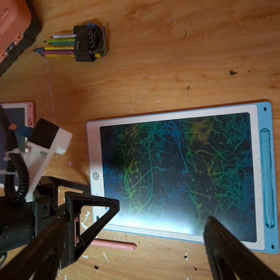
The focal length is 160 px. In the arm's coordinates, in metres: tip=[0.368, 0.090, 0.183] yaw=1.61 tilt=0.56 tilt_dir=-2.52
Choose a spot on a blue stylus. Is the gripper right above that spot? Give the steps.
Blue stylus: at (267, 176)
Where the gripper would land: (170, 171)
Error right in the image: about 0.126 m
Error up in the image: about 0.002 m
Image right, in the arm's axes = (cos(yaw), sin(yaw)) = (cos(1.61), sin(1.61)) = (-0.039, 0.999)
Image up, in the arm's axes = (-sin(yaw), cos(yaw)) = (-0.999, -0.039)
Move = error right * image right + error up * image up = 0.126 * (-0.039, 0.999) + 0.002 * (-0.999, -0.039) = (-0.007, 0.126) m
New position = tip + move = (0.368, 0.090) + (-0.007, 0.126) = (0.361, 0.216) m
Distance to move = sqrt((-0.007)^2 + 0.126^2) = 0.126 m
Lined up (within 0.02 m)? 0.126 >= 0.02, so no
